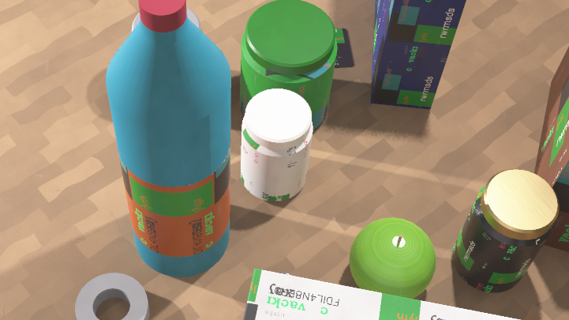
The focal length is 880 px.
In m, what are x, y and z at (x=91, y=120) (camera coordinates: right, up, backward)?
(-0.194, 0.040, -0.874)

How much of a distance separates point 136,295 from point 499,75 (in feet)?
1.476

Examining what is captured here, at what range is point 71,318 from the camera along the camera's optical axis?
2.485 feet

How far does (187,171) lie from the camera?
64.2cm

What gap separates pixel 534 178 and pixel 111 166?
1.287ft

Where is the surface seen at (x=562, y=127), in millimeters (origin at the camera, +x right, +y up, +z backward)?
(248, 29, -789)

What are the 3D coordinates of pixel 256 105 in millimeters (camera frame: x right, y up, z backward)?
(-24, 48, -768)

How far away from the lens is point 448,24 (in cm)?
79.8

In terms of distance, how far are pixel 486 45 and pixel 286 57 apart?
281 millimetres

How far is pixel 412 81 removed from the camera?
34.26 inches

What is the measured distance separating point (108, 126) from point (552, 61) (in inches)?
18.76

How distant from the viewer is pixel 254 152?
2.531 feet

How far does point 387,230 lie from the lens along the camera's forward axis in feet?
2.452

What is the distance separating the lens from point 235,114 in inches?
34.98

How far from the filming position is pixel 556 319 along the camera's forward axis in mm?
784

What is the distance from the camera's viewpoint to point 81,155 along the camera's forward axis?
0.851 metres
